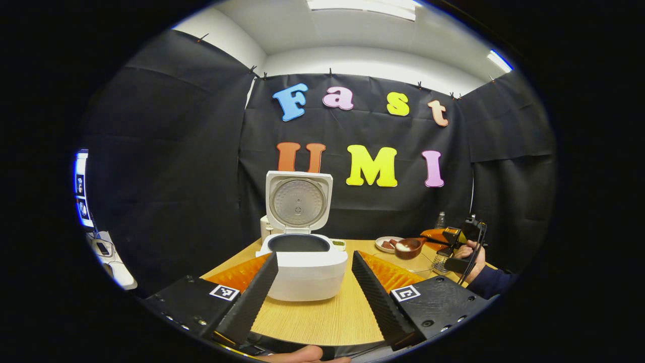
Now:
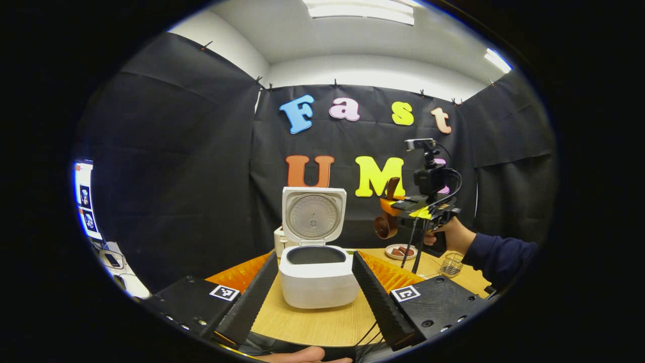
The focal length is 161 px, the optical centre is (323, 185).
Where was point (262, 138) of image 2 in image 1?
[254, 125]
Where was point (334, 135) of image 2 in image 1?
[326, 123]
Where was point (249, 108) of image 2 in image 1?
[242, 96]
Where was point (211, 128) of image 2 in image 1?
[203, 115]
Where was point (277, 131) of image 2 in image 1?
[269, 119]
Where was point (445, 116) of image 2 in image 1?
[442, 109]
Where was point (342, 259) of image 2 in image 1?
[326, 248]
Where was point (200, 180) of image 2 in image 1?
[189, 167]
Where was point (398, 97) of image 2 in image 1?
[394, 88]
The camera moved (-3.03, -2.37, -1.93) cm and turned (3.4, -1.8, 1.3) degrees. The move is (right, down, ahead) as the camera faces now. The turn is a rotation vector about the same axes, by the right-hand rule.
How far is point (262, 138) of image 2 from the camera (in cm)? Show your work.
Match in image 1: (254, 125)
Lens distortion: too large to triangulate
Estimated depth ≈ 100.7 cm
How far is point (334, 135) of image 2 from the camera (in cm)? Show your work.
Match in image 1: (326, 123)
Lens distortion: too large to triangulate
Estimated depth ≈ 103.2 cm
